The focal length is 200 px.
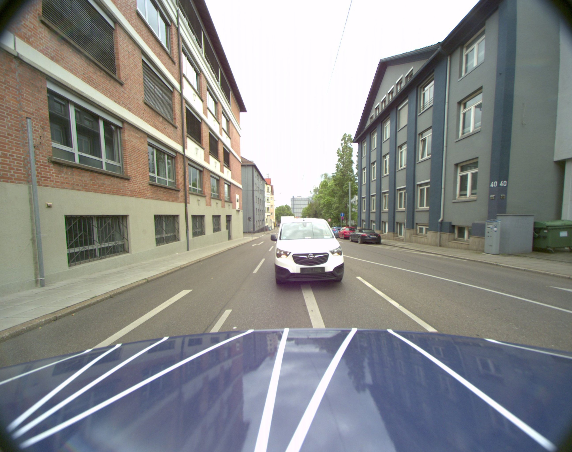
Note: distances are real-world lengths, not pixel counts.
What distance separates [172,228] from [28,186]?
6.56 m

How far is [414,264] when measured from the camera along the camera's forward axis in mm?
8598

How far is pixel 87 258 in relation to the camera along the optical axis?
6681 millimetres

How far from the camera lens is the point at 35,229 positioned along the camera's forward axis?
5.04 meters

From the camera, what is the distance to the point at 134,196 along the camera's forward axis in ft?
28.2

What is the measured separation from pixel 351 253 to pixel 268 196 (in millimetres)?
55785

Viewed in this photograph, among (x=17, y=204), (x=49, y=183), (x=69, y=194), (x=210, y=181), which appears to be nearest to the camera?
(x=17, y=204)

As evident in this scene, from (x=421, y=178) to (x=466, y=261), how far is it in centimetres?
860

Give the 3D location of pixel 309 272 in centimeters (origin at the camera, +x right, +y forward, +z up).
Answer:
(52, 474, -105)

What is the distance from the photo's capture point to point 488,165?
34.3 feet

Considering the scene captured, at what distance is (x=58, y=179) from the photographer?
574 centimetres

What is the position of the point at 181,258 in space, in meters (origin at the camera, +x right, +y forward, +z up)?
(-5.62, 10.68, -1.61)

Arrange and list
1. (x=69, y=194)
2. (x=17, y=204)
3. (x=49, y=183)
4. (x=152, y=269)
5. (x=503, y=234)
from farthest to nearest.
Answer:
(x=503, y=234), (x=152, y=269), (x=69, y=194), (x=49, y=183), (x=17, y=204)

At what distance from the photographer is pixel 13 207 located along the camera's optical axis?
4.74 metres

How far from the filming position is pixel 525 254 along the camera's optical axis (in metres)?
9.38

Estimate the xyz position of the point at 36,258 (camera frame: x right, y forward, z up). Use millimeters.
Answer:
(-6267, 5017, -752)

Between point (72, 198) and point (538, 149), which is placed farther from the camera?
point (538, 149)

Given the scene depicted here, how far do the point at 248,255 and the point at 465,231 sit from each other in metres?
13.3

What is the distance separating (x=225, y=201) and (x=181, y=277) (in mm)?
14622

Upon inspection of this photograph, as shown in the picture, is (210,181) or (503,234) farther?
(210,181)

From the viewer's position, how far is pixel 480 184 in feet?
35.7

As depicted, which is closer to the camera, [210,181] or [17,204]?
[17,204]

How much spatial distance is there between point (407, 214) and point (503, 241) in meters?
7.52
